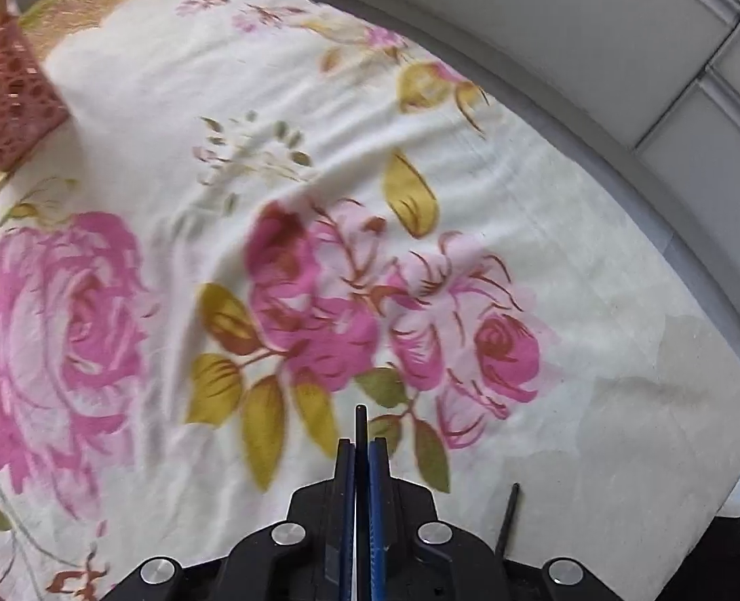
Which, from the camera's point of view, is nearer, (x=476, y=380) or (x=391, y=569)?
(x=391, y=569)

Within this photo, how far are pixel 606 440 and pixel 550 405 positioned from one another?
0.04 meters

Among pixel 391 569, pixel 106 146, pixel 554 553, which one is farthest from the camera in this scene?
pixel 106 146

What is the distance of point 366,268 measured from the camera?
0.621 feet

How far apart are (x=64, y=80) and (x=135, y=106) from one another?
106mm

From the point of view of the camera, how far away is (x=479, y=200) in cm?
20.3

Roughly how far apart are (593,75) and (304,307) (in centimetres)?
58.8

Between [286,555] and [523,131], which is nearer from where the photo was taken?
[286,555]

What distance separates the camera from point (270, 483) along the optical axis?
156mm

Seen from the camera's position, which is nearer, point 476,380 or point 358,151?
point 476,380

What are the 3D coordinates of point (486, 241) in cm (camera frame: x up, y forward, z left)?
(2.9, 19.5, -5.6)

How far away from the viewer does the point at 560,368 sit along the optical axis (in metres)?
0.18

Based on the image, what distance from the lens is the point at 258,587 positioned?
5.9cm

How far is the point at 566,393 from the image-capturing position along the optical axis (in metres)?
0.17

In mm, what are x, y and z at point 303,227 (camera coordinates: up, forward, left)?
(35, 194, 31)

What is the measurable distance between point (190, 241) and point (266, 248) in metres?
0.04

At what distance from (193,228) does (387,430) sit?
134 millimetres

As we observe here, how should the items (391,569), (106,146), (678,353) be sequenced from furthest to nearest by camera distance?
(106,146), (678,353), (391,569)

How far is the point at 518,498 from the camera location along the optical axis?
157 mm

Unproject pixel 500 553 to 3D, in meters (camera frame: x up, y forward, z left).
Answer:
(-0.105, 0.147, -0.056)

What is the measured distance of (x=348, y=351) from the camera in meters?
0.18

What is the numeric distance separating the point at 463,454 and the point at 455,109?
0.19 meters

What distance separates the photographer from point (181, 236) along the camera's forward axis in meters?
0.19
